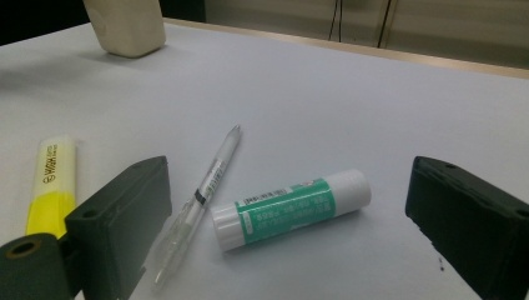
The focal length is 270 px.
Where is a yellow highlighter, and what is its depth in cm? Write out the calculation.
Pixel: (51, 206)
Opposite edges: (34, 183), (74, 189)
Apparent size = √((74 - 34)² + (189 - 183)²) = 40 px
Actual size ≈ 2.7 cm
Depth = focal length × actual size / apparent size = 270 × 2.7 / 40 = 18.2 cm
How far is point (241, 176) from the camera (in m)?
0.204
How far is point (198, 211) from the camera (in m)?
0.173
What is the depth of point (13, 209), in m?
0.184
